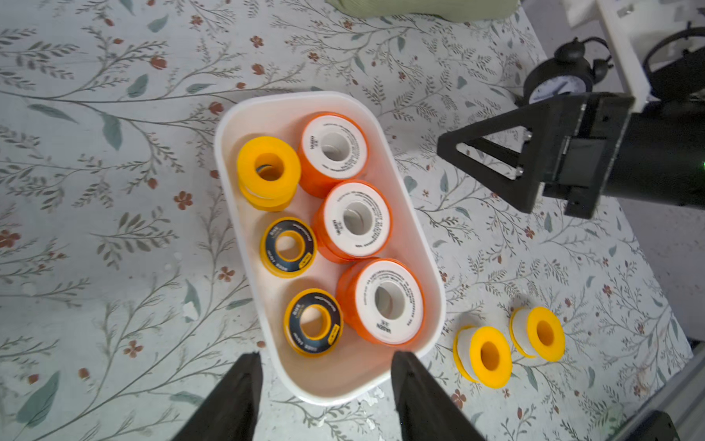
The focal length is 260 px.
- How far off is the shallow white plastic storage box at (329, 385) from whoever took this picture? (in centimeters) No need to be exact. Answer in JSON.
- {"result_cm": 21}
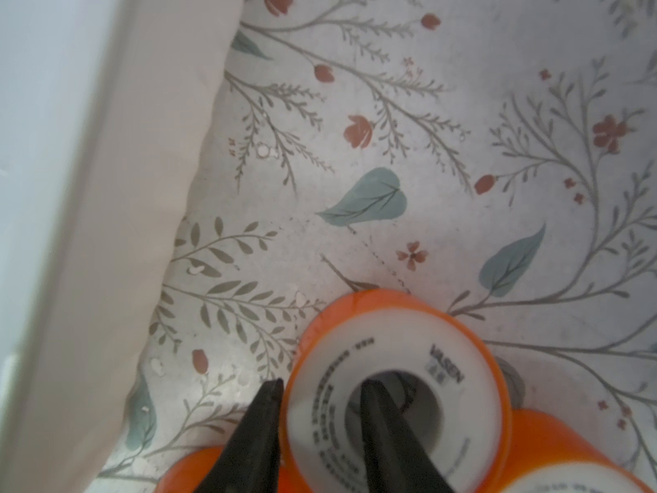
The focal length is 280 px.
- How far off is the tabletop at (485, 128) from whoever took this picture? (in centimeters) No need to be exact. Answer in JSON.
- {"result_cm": 11}
